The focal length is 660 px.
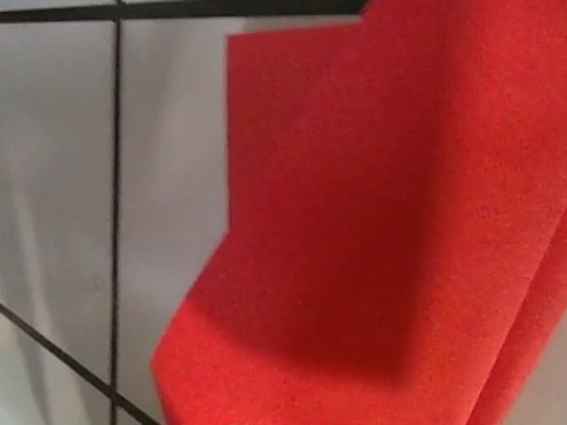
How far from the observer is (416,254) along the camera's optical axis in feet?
0.307

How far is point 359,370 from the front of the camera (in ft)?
0.333

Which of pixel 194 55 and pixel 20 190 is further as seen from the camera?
pixel 20 190

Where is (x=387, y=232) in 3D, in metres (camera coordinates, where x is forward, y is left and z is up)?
(0.095, -0.014, -0.003)

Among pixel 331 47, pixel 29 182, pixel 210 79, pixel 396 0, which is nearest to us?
pixel 396 0

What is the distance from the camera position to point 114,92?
15.7cm

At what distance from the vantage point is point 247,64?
12.4 cm

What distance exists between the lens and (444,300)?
0.093m

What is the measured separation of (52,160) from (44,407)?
0.084 metres

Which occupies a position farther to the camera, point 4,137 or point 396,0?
point 4,137

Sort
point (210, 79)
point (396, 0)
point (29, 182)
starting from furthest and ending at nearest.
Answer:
point (29, 182), point (210, 79), point (396, 0)

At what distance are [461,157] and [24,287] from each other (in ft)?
0.543

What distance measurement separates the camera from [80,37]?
0.166 m

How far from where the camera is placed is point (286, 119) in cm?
11.8

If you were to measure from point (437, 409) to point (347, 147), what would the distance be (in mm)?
40

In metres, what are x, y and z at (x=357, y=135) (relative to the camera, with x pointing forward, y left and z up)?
(0.094, -0.010, 0.011)

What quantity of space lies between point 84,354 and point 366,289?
114mm

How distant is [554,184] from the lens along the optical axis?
0.272ft

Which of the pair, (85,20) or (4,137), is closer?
(85,20)

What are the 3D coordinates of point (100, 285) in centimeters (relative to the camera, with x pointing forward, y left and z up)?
(17.3, 4.9, -2.0)

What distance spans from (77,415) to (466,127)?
0.501ft

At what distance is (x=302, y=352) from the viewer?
105 millimetres
